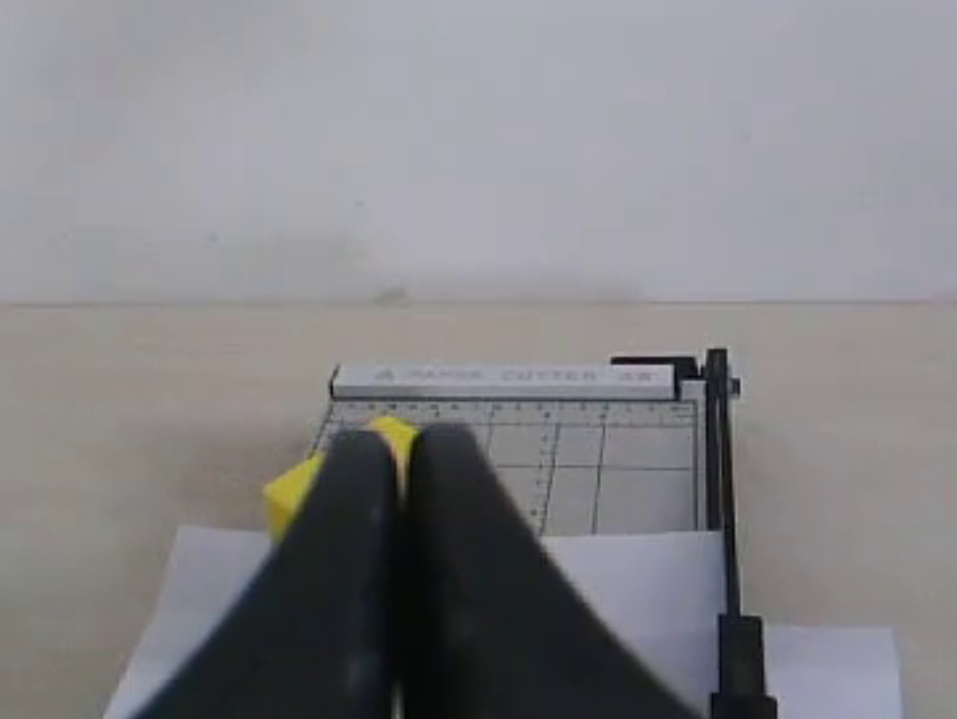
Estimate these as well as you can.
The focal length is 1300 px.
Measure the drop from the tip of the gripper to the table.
300 mm

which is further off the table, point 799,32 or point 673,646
point 799,32

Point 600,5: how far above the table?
178 mm

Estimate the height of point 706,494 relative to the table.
36 mm

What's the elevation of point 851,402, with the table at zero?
0 mm

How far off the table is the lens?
376 mm

